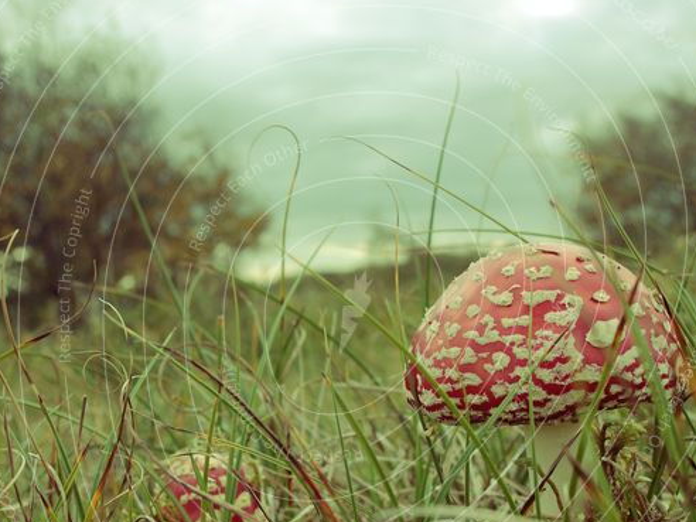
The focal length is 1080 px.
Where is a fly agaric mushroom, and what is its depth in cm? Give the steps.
Pixel: (541, 344)
Edge pixels: (410, 367), (674, 324)
Span in pixels = √((674 − 410)² + (367 − 324)²) = 267 px
True span ≈ 8.8 cm
Depth = focal length × true span / span in pixels = 1080 × 8.8 / 267 = 35.6 cm
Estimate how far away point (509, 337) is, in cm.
35.4
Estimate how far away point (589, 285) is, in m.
0.362
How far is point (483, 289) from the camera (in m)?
0.365
